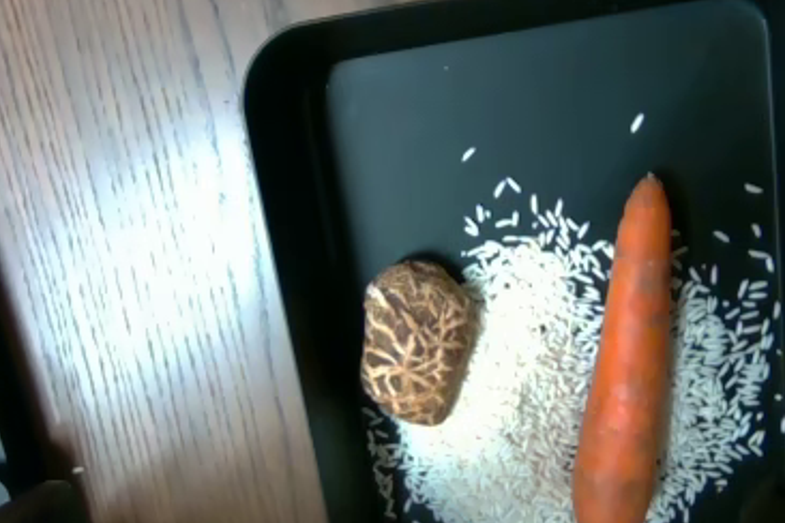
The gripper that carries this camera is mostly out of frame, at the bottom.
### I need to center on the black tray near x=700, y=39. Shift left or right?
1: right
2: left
1

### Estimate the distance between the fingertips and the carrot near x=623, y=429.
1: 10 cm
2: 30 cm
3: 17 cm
3

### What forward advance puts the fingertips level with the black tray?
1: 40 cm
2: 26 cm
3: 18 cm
3

